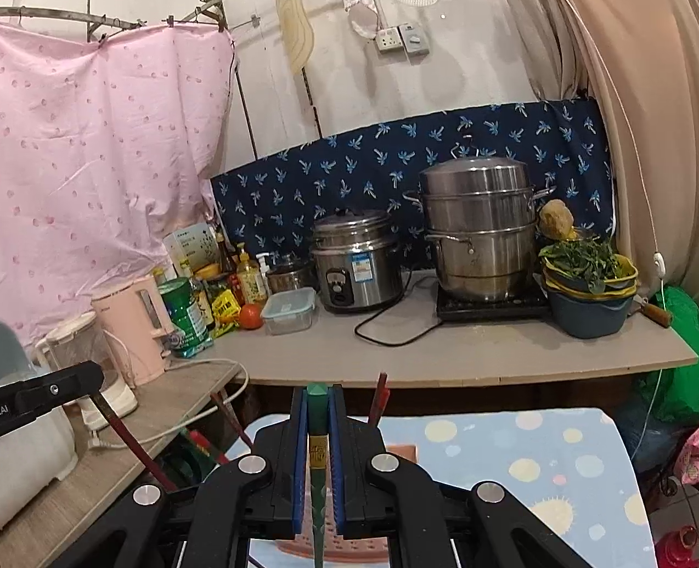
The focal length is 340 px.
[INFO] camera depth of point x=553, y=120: 84 cm
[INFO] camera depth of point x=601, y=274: 53 cm
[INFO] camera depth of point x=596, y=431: 40 cm
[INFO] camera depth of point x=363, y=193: 112 cm
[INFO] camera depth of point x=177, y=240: 110 cm
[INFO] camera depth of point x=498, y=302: 75 cm
